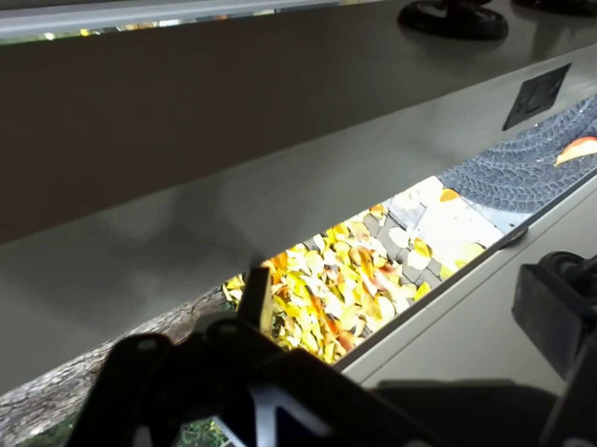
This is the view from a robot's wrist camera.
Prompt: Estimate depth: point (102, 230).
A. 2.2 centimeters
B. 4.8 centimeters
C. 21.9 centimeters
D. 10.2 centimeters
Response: D. 10.2 centimeters

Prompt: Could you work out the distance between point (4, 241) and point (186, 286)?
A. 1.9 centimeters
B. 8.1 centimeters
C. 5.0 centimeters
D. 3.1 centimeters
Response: C. 5.0 centimeters

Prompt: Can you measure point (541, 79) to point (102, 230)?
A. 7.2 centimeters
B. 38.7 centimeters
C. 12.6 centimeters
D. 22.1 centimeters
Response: D. 22.1 centimeters

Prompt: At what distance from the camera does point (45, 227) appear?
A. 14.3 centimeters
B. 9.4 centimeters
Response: B. 9.4 centimeters

